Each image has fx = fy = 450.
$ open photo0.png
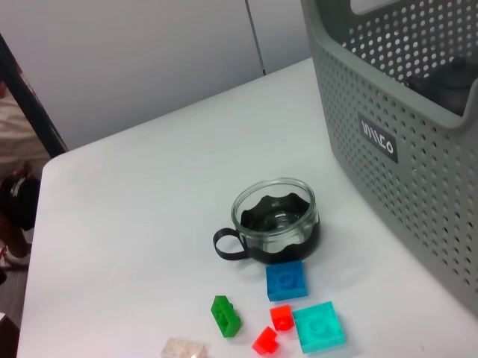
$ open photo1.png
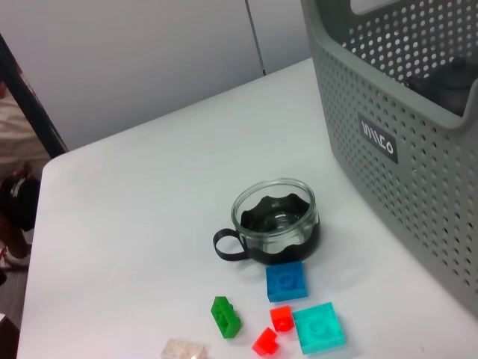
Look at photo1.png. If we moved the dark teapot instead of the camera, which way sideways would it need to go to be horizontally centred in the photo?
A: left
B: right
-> A
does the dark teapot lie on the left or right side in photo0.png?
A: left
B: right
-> B
